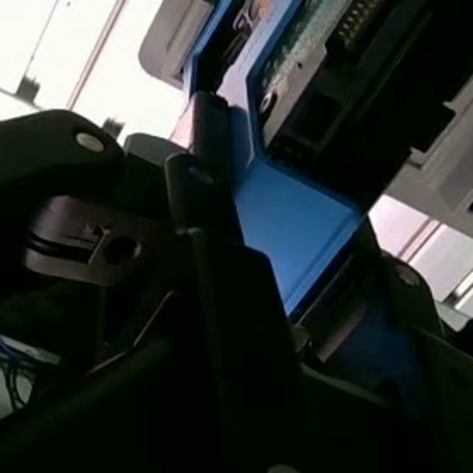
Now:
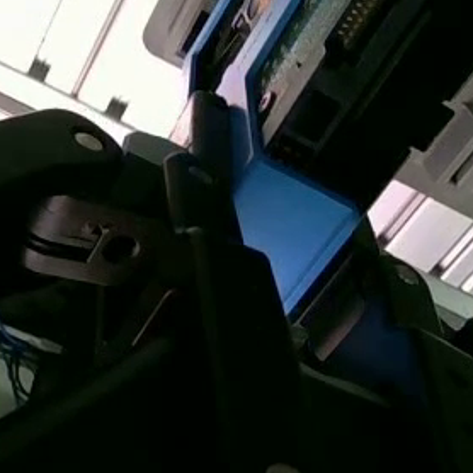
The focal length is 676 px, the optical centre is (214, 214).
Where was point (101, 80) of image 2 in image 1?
[94, 100]
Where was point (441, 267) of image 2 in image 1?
[456, 296]
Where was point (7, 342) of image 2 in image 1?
[4, 352]
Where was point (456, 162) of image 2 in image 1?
out of view
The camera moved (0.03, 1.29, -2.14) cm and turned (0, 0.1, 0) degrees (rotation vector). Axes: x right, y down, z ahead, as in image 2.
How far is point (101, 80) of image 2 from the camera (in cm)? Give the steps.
Match in image 1: (94, 100)
Lens distortion: small
Corrected for the turn = (94, 100) rotated by (0, -0.1, 0) degrees = (93, 100)
Disparity in y = 100 - 80 = 20 px
Pixels from centre = 100 - 214 = -114 px
Depth = (focal length · move down - pixels from centre · move ahead) / disparity = (676 · 1.29 - (-114) · (-2.14)) / 20 = (872.04 - 243.96) / 20 = 628.08 / 20 = 31.4 cm
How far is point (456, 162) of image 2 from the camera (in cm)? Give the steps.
Match in image 1: out of view, so can't triangulate
Depth ≈ 31.1 cm
